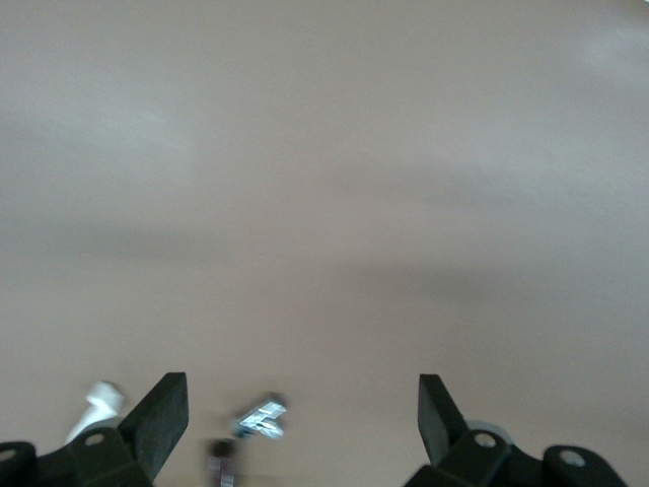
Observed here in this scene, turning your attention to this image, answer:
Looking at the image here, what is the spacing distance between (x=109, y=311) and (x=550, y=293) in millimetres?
467

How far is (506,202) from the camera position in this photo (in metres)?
0.400

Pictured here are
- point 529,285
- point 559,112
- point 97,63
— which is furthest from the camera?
point 529,285

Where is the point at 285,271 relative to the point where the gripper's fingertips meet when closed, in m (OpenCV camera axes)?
(-0.033, -0.038, 0.236)

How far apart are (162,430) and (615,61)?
1.568ft

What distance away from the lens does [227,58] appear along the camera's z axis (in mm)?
352

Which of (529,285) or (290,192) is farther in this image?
(529,285)

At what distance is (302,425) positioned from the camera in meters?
0.442

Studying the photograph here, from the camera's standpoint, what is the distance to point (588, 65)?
0.375 meters

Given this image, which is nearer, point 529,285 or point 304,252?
point 304,252

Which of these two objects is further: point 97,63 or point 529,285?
point 529,285

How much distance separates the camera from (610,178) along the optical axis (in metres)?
0.402

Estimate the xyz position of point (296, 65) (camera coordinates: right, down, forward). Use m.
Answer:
(-0.028, -0.167, 0.357)

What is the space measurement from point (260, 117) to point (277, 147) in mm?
32

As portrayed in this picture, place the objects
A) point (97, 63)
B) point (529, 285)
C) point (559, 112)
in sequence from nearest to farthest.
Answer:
1. point (97, 63)
2. point (559, 112)
3. point (529, 285)

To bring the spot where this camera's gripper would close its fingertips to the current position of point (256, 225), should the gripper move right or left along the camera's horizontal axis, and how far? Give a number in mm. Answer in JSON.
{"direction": "left", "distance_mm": 60}

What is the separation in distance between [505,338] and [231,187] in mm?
336

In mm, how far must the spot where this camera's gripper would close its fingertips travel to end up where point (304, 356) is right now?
265

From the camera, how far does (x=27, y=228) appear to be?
373 mm

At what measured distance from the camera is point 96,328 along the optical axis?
1.312 feet

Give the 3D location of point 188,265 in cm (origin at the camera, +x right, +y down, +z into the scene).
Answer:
(-13.9, 1.7, 39.2)

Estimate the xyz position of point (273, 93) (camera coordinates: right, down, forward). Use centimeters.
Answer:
(-5.0, -14.2, 36.1)

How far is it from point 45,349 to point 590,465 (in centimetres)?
47.2

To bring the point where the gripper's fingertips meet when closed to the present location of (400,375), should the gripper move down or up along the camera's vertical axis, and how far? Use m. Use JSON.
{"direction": "down", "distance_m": 0.080}

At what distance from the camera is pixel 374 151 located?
38.0cm

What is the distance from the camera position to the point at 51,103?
35.0 cm

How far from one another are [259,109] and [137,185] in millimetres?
136
